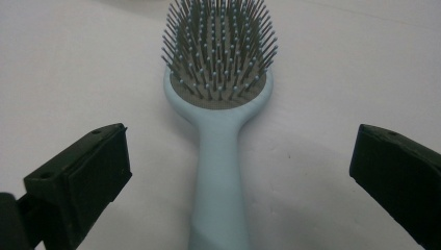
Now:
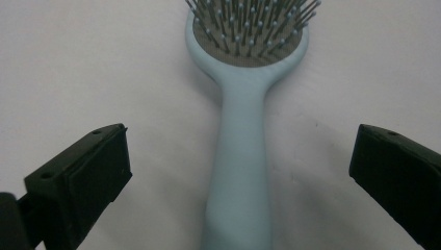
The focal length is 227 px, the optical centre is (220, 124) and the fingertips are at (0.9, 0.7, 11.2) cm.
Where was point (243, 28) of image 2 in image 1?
[212, 77]
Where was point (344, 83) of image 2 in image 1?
[311, 117]
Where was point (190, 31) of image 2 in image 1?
[168, 82]
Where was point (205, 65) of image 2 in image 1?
[182, 110]
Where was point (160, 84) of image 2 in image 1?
[142, 131]
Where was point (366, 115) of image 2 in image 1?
[335, 143]
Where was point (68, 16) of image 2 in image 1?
[56, 74]
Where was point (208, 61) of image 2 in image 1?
[185, 107]
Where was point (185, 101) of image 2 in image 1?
[166, 144]
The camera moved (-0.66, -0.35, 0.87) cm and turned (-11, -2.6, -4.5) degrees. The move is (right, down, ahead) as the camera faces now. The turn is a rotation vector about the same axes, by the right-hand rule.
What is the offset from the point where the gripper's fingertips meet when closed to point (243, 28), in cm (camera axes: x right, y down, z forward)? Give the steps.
Match in image 1: (212, 77)
Lens distortion: small
Corrected for the turn = (212, 77) rotated by (11, 2.6, 4.5) degrees = (228, 29)
Disparity in x = 228 - 243 = -15 px
Pixels from centre = 228 - 220 = 8 px
Depth = (focal length × move right - pixels from centre × move ahead) / disparity = (227 × (-0.66) - 8 × 0.87) / (-15) = (-149.82 - 6.96) / (-15) = -156.78 / (-15) = 10.5 cm
Right of the camera = (x - centre x) × depth / focal length = (243 - 220) × 10.5 / 227 = 1.1 cm
Down from the camera = (y - centre y) × depth / focal length = (28 - 124) × 10.5 / 227 = -4.4 cm
From the fingertips = (right, down, depth) - fingertips = (1.1, -4.4, 10.5) - (0.9, 0.7, 11.2) = (0.2, -5.1, -0.7) cm
Between the fingers? no
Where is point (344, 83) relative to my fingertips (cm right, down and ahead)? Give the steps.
Match in image 1: (311, 117)
Lens distortion: small
Corrected for the turn = (311, 117) rotated by (11, 2.6, 4.5) degrees = (327, 80)
Disparity in x = 327 - 344 = -17 px
Pixels from centre = 327 - 220 = 107 px
Depth = (focal length × move right - pixels from centre × move ahead) / disparity = (227 × (-0.66) - 107 × 0.87) / (-17) = (-149.82 - 93.09) / (-17) = -242.91 / (-17) = 14.3 cm
Right of the camera = (x - centre x) × depth / focal length = (344 - 220) × 14.3 / 227 = 7.8 cm
Down from the camera = (y - centre y) × depth / focal length = (83 - 124) × 14.3 / 227 = -2.6 cm
From the fingertips = (right, down, depth) - fingertips = (7.8, -2.6, 14.3) - (0.9, 0.7, 11.2) = (6.9, -3.3, 3.1) cm
Between the fingers? no
